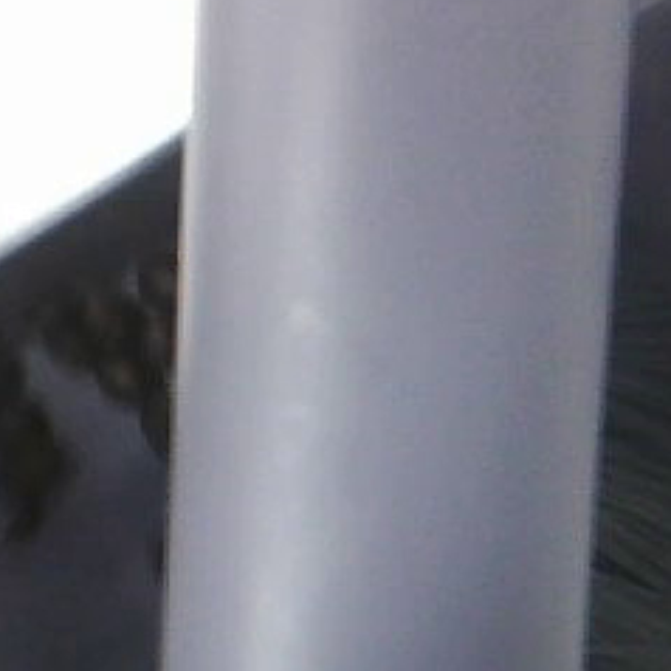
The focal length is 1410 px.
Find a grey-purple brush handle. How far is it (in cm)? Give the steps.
Pixel: (376, 475)
Edge pixels: (168, 573), (587, 597)
Apparent span = √((587 - 168)² + (597 - 573)²) = 420 px
Physical span ≈ 2.9 cm
Distance from the camera = focal length × physical span / apparent span = 1410 × 2.9 / 420 = 9.7 cm
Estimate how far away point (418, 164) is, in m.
0.09
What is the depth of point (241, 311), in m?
0.09
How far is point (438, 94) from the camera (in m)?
0.09
